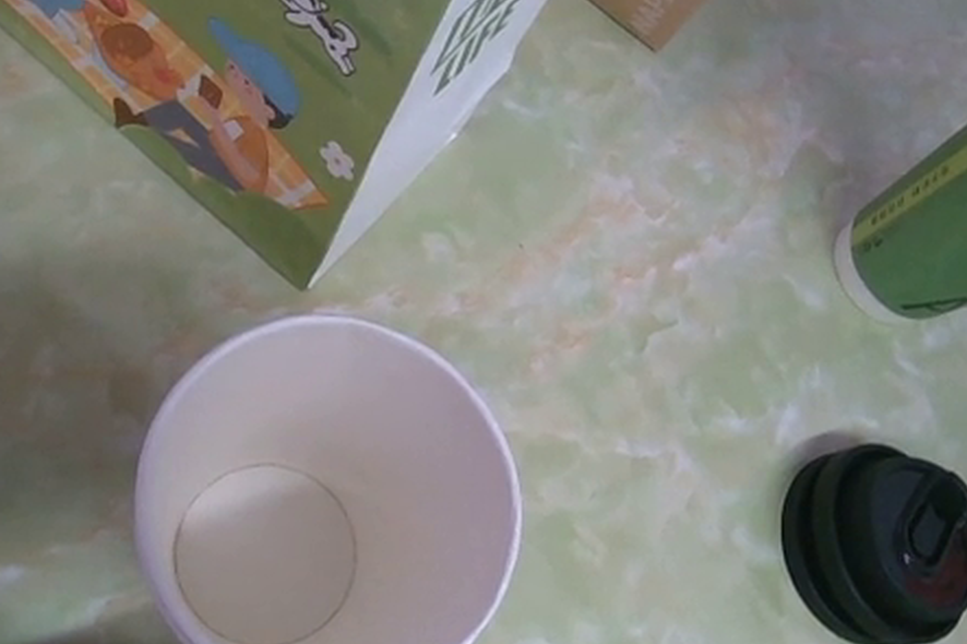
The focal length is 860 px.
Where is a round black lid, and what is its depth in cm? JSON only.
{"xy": [880, 527], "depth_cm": 35.6}
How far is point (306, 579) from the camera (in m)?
0.290
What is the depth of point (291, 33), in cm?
23.8
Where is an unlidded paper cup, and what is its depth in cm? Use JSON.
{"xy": [326, 483], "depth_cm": 29.6}
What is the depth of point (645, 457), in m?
0.371
